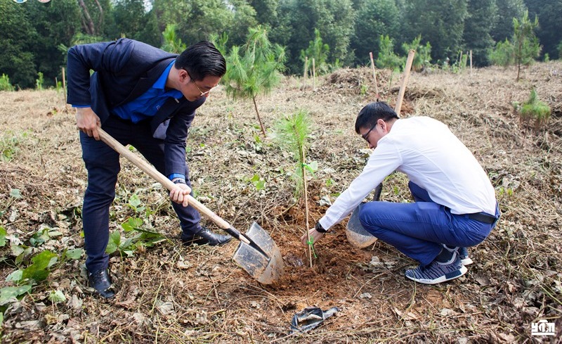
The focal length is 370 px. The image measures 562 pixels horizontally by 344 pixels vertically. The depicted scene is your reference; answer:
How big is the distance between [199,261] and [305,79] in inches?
332

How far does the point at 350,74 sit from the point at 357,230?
27.3 ft

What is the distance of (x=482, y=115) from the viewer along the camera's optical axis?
21.3 feet

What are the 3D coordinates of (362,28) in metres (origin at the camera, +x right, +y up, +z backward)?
(7.00, 12.37, -31.78)

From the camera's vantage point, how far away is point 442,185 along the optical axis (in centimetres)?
221

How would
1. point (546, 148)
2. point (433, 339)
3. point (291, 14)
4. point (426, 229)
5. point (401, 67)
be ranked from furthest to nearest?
1. point (291, 14)
2. point (401, 67)
3. point (546, 148)
4. point (426, 229)
5. point (433, 339)

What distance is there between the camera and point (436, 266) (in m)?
2.40

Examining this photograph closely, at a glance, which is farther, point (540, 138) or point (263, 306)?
point (540, 138)

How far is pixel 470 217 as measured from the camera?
2184mm

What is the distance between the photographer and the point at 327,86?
10.4 metres

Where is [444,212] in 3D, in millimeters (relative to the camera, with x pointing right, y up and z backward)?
(998, -245, -2250)

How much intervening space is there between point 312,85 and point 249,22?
1600cm

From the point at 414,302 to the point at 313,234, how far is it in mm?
735

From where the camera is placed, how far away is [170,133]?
2.51 m

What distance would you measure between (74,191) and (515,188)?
4267 mm

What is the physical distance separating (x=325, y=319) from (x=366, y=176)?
0.85 m

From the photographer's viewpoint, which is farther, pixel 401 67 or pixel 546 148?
pixel 401 67

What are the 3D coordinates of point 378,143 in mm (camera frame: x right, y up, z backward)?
(586, 169, -2219)

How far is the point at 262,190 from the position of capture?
3.52m

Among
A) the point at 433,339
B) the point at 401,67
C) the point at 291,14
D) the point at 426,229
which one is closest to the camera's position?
the point at 433,339

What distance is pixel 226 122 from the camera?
5977 mm

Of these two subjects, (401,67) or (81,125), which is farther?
(401,67)

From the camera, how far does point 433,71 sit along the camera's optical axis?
16.9 m
